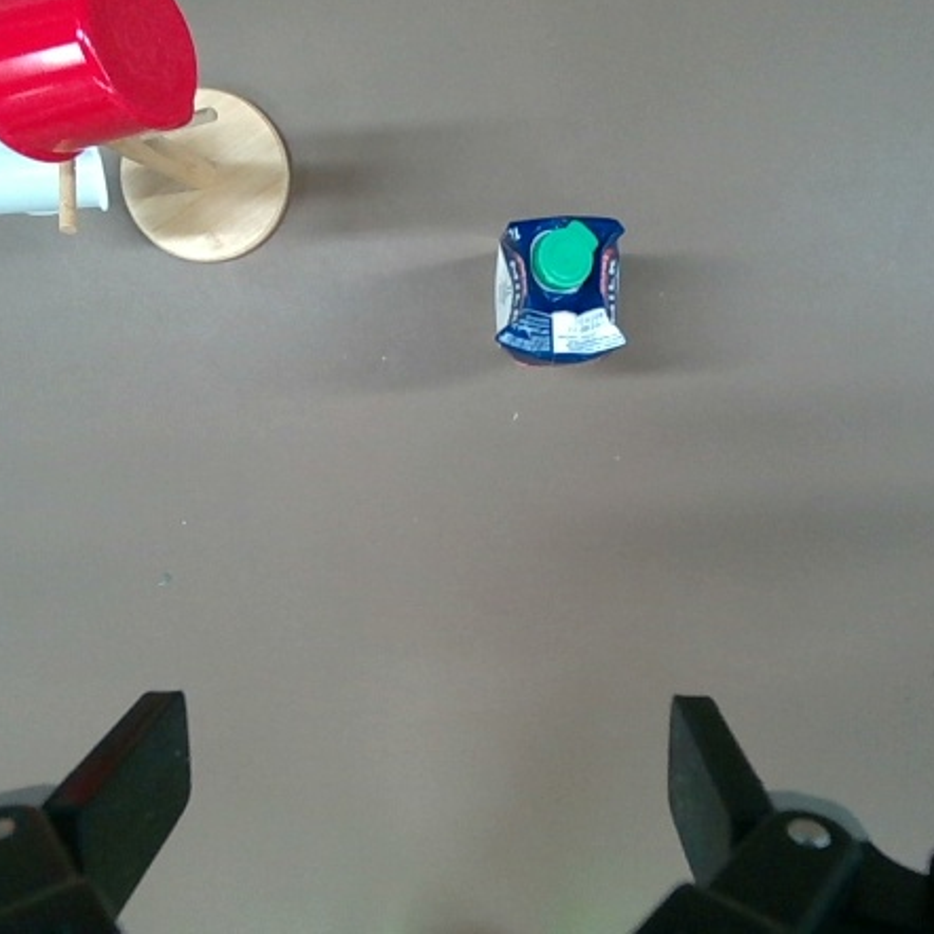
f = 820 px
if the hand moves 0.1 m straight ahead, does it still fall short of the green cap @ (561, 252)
Yep.
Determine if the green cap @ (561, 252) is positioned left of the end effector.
Nope.
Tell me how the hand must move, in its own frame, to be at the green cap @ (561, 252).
Right 0.051 m, then up 0.132 m, then forward 0.261 m.
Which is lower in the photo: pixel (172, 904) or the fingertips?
Pixel (172, 904).
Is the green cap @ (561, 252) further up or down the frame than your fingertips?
Up.
